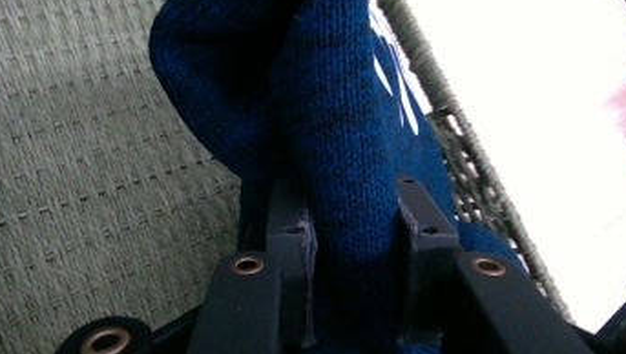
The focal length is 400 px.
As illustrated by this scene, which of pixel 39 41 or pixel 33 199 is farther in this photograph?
pixel 39 41

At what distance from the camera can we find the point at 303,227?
0.263 feet

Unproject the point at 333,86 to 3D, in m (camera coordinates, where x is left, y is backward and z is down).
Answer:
(-0.004, -0.077, -0.018)

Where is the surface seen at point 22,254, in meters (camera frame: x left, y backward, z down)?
(0.162, -0.217, 0.043)

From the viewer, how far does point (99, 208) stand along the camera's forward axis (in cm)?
23.9

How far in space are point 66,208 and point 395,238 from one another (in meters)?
0.220

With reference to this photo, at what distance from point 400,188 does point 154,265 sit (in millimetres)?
195

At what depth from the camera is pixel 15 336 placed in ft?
0.672

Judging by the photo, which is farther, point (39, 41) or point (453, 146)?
point (39, 41)

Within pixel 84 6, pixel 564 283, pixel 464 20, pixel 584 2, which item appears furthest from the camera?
pixel 584 2

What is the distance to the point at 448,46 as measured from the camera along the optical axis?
1.325ft

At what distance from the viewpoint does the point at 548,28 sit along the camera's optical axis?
0.484m

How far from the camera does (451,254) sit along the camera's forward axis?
0.075 m

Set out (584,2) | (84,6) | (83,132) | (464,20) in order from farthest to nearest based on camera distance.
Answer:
1. (584,2)
2. (464,20)
3. (84,6)
4. (83,132)

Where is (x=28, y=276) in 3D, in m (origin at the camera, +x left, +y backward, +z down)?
(0.157, -0.215, 0.055)

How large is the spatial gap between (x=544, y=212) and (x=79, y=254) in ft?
1.315

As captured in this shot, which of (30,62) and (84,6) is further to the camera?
(84,6)

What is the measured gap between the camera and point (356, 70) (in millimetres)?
77

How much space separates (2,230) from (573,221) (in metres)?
0.478

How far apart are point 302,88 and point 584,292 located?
0.424 m

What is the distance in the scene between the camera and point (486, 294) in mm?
64

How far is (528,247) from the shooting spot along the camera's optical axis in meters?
0.213

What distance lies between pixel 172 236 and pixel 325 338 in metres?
0.183
